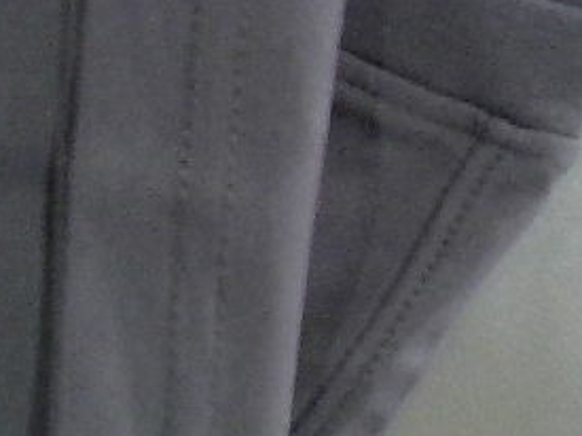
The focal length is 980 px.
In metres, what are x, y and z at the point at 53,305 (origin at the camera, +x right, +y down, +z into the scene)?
(-0.033, 0.012, 0.139)

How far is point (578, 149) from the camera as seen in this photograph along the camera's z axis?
5.99 inches

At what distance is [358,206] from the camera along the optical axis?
0.147 m

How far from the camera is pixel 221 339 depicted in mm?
138

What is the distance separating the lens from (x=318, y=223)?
0.478ft

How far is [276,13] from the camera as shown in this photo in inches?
5.34

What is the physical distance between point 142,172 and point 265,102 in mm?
20

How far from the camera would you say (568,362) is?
0.155 m

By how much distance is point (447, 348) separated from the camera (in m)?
0.151

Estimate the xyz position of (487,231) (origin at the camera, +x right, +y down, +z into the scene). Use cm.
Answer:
(3.0, 0.2, 14.9)

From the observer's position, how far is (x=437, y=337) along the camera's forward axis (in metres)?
0.150

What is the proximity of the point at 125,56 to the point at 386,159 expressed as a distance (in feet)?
0.134

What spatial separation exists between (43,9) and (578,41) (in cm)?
7.9

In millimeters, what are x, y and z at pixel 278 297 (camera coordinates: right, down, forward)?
(-2, 11, 139)

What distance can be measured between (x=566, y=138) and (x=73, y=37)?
0.075m

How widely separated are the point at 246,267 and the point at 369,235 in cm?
2.1

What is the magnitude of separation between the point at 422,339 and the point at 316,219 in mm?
25

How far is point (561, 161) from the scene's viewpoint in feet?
0.494
